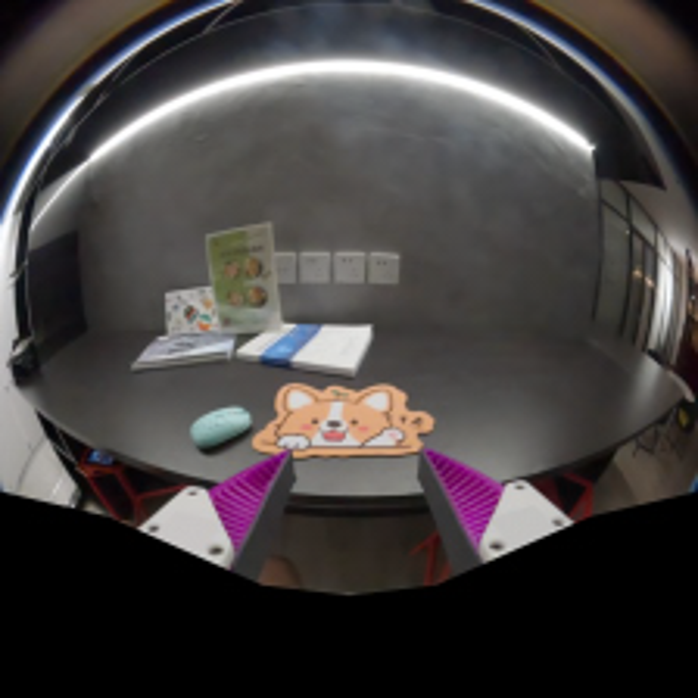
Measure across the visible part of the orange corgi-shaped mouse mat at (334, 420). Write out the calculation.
Actual span ~ 26.5 cm
Endpoints: (272, 420), (431, 420)
Span in the image = 431 - 272 = 159 px
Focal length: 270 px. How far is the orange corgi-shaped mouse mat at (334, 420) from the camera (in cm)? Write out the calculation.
Distance from the camera = focal length * actual span / span in the image = 270 * 26.5 / 159 = 45.0 cm
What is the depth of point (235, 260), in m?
0.705
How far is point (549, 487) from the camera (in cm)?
54.5
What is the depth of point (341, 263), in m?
0.784
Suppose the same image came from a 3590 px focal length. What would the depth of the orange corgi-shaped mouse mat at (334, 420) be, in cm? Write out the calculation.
Distance from the camera = focal length * actual span / span in the image = 3590 * 26.5 / 159 = 598.3 cm
